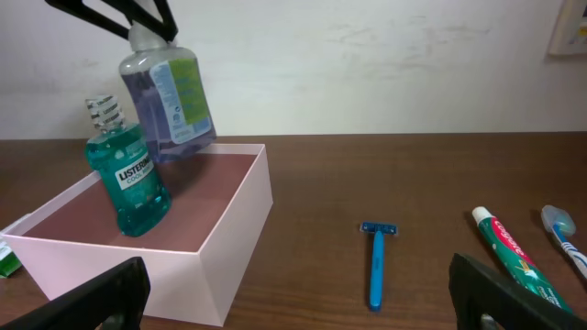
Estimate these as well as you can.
Question: In the camera view, is neither 'the gripper is right of the teal bottle at (116, 155)' nor 'the teal bottle at (116, 155) is left of the gripper' false?
Answer: Yes

Question: If someone wants the gripper to touch the teal bottle at (116, 155), which way, right or left, should they move it in the camera's view?
Answer: Left

